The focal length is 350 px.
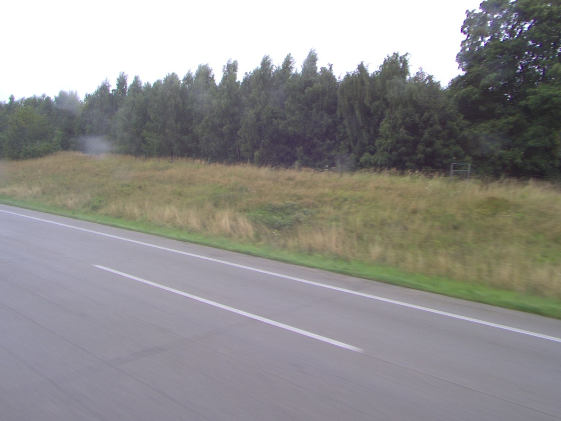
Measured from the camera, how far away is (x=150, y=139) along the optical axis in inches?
1910

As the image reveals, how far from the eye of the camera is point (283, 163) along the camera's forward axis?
41853mm

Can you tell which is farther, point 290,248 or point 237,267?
point 290,248

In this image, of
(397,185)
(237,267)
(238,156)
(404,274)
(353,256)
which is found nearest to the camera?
(237,267)

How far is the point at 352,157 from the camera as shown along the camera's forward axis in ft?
112

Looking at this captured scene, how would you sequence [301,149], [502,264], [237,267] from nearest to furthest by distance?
1. [237,267]
2. [502,264]
3. [301,149]

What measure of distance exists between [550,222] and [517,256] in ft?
13.4

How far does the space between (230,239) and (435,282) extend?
10.9 metres

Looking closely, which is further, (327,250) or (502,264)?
(327,250)

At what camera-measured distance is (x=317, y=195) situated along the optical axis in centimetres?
2196

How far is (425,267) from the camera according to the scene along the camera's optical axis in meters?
13.7

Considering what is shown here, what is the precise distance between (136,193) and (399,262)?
72.7 feet

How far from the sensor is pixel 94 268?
7.37m

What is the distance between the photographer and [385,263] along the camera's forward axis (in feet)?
47.0

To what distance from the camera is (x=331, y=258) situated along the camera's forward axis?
50.2 feet

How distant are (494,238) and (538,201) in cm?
522

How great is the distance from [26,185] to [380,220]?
113 ft

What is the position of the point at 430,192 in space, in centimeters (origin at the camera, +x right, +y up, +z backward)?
(909, 104, -2084)

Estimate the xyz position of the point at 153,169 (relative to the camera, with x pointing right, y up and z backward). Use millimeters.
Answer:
(-13205, 4026, -36306)

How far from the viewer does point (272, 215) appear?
20.2 metres

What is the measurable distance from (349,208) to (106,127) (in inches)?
2282

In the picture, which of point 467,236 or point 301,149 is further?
point 301,149

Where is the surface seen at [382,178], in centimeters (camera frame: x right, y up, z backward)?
(695, 208, -2368)
